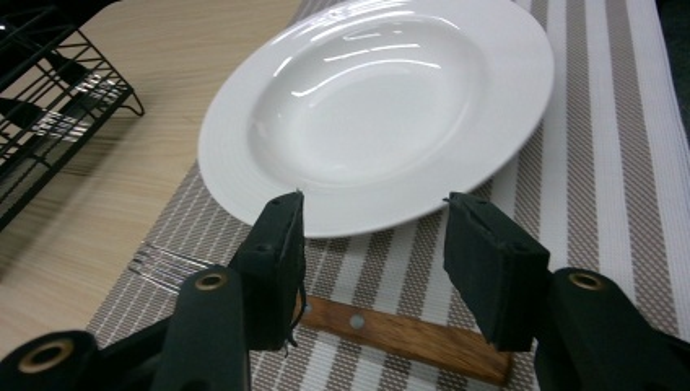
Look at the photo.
Q1. distance camera the handle at (391, 331)
[mm] No need to be exact. Spell it out.
A1. One hundred forty-nine millimetres

Q2. How much greater is the camera distance to the spot at pixel (235, 20) than to the plate at (383, 106), in mm? No need to be exact. Spell it out.
A2. One hundred eighty-four millimetres

Q3. Can you estimate how far the plate at (383, 106) is from the tines at (165, 269), in mm? No need to be exact. Spell it out.
A3. One hundred seventy-seven millimetres

Q4. Does the gap between the lens and the tines at (165, 269) exceed 400 millimetres?
A4. No

Q5. distance camera the spot at pixel (445, 184)
[mm] No need to be exact. Spell it out.
A5. One hundred fifty-six millimetres

